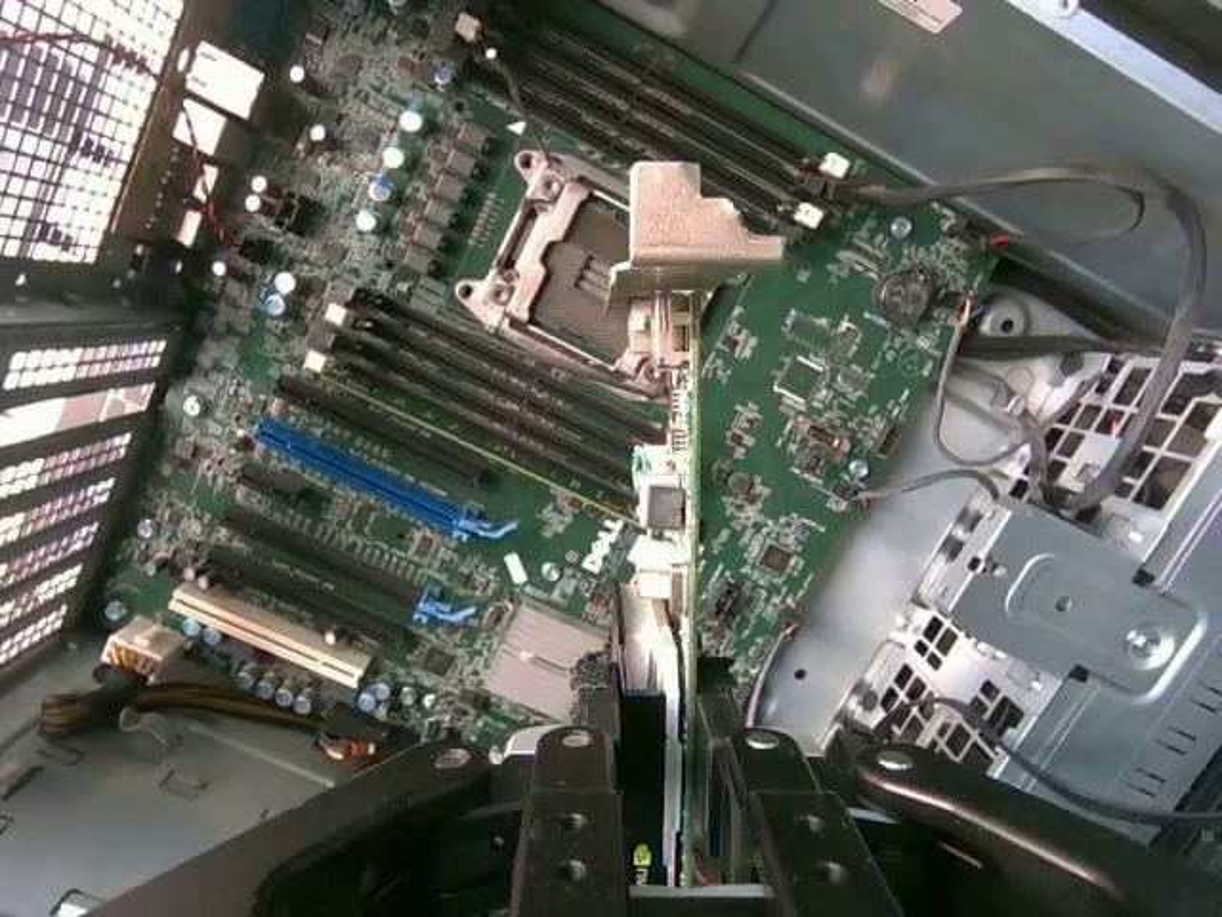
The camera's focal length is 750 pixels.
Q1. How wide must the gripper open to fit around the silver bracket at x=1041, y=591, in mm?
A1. 49 mm, roughly.

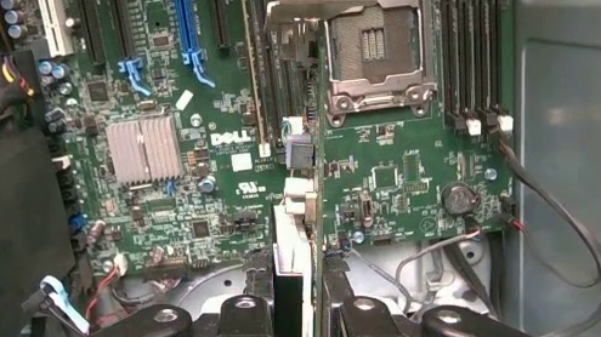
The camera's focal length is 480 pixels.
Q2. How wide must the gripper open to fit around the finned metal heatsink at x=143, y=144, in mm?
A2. 45 mm, roughly.

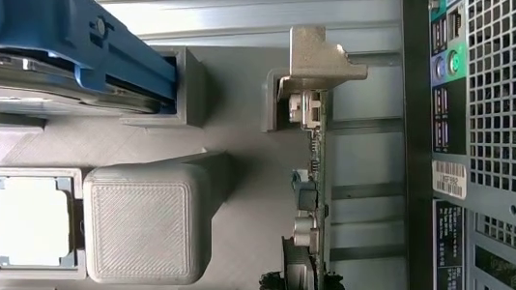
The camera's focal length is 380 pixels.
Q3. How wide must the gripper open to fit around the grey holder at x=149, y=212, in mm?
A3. 30 mm, roughly.

